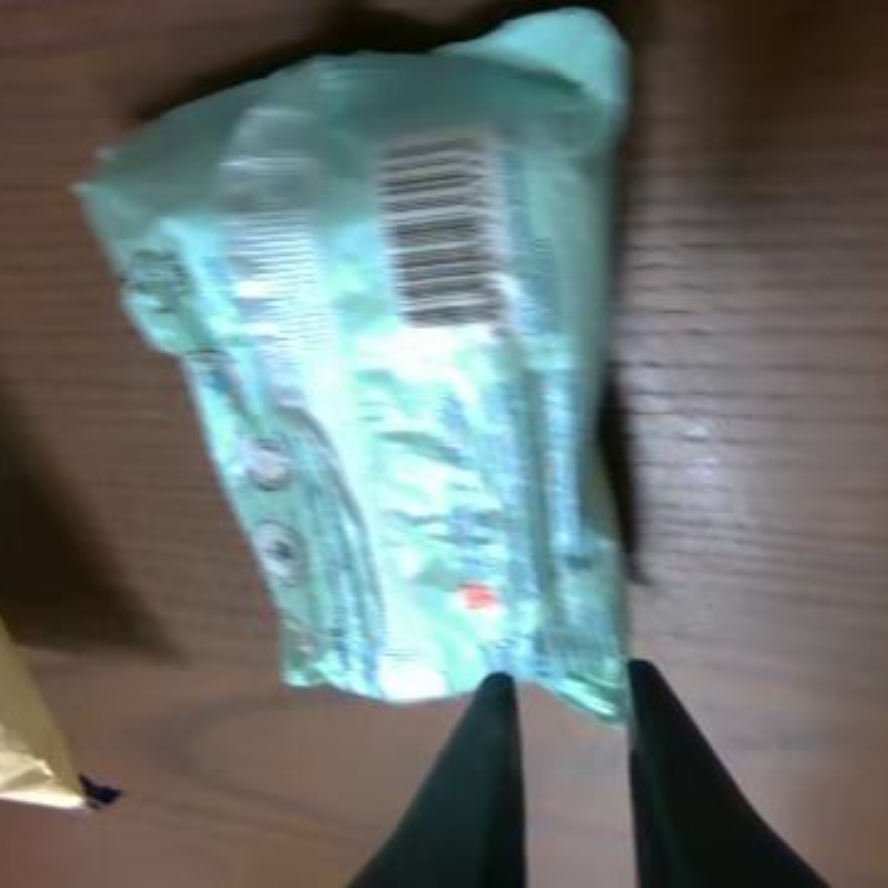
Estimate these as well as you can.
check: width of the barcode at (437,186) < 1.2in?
yes
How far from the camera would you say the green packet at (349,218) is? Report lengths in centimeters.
Close to 10.2cm.
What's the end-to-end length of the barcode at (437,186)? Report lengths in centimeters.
It measures roughly 2.3cm.
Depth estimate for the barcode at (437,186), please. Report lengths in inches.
About 3.9in from the camera.
